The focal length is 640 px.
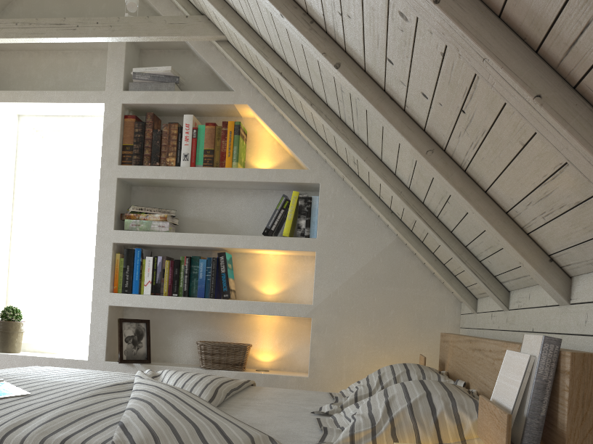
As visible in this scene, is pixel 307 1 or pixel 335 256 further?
pixel 335 256

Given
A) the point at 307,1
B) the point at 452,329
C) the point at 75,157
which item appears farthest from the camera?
the point at 75,157

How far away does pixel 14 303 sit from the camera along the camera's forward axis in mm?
3461

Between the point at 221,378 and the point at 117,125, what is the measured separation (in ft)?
5.30

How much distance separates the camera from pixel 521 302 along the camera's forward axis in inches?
69.0

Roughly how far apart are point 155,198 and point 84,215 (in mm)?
512

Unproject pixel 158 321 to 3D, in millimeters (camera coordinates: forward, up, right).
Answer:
(3347, -526, -735)

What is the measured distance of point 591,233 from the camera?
1.07 meters

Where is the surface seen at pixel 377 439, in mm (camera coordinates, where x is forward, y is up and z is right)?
(1257, -439, 165)

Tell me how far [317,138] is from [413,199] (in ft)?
2.58

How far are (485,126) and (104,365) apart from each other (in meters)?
2.56

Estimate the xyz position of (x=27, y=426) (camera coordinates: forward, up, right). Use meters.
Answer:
(1.33, -0.45, -0.59)

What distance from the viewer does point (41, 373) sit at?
2352 mm

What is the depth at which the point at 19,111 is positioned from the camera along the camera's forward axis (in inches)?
140

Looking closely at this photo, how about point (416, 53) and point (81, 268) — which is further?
point (81, 268)

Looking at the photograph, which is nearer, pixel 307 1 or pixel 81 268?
pixel 307 1

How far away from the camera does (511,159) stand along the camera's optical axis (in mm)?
1121

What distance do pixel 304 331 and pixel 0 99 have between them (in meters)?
2.02

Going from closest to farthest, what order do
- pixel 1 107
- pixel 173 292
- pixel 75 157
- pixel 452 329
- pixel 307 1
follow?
pixel 307 1, pixel 452 329, pixel 173 292, pixel 1 107, pixel 75 157

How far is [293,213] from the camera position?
3.17 metres

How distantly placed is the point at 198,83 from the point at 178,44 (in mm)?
221

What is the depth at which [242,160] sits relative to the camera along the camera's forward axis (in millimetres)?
3345

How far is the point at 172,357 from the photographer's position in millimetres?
3307
